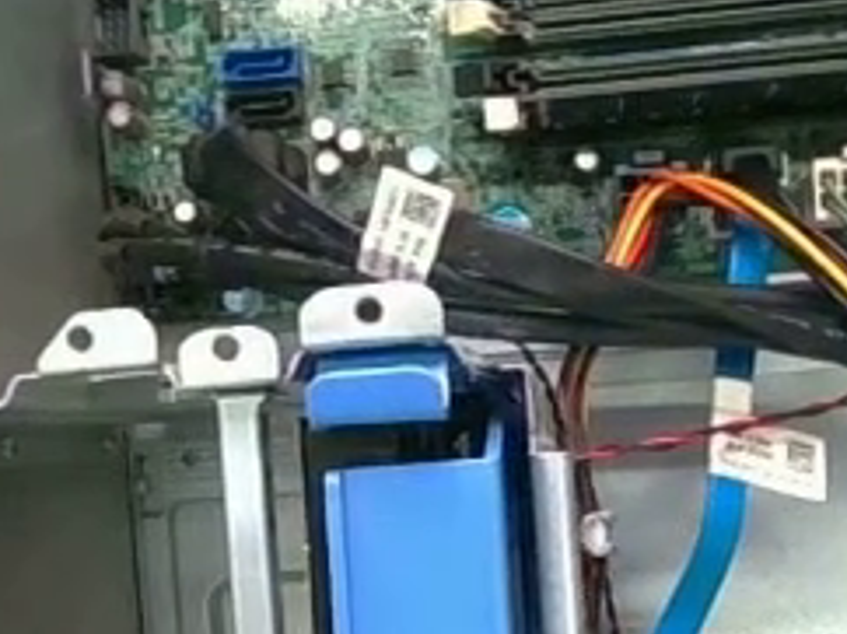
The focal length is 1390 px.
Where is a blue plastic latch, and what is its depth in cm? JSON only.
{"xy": [418, 530], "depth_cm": 17.0}
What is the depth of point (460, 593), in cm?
17.0
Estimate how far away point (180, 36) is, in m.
0.312
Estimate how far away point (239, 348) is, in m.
0.171
